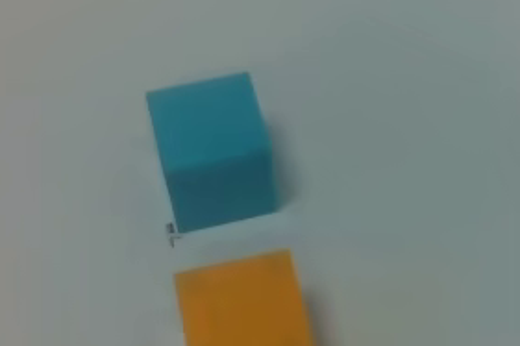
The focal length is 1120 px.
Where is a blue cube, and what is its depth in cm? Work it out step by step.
Position in the image: (211, 147)
Edge pixels: (200, 82), (232, 220)
Size in pixels = √((232 − 200)² + (220 − 82)²) = 142 px
True size ≈ 5.6 cm
Distance from the camera = focal length × true size ÷ size in pixels = 1120 × 5.6 ÷ 142 = 44.2 cm
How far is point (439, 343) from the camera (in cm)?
41.8
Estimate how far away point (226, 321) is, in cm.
37.1
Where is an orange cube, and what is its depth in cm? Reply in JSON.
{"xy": [247, 337], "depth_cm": 36.8}
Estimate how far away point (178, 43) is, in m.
0.51
